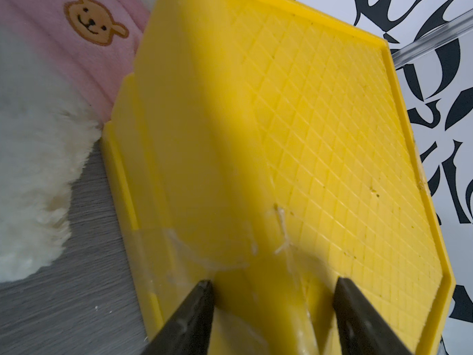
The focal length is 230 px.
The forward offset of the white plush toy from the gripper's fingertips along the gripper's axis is 92 mm.
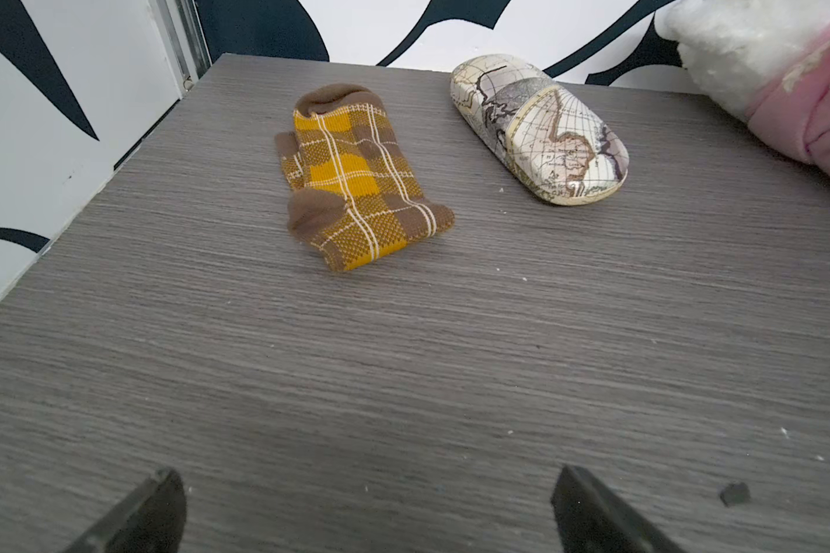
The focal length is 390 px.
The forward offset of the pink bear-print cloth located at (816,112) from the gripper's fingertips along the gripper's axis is 199 mm.
